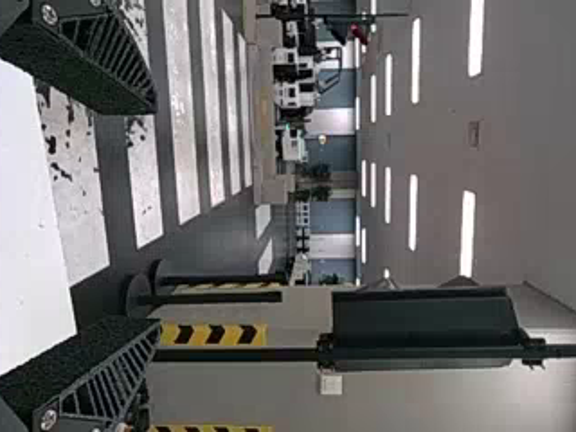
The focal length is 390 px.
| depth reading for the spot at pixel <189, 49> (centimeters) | 345 |
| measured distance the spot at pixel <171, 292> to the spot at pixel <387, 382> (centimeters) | 160 |
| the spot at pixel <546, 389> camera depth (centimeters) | 222 |
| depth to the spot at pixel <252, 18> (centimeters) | 597 |
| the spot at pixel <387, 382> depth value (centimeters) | 228 |
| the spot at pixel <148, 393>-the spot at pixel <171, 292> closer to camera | spot at pixel <148, 393> |
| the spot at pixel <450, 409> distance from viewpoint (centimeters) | 227 |
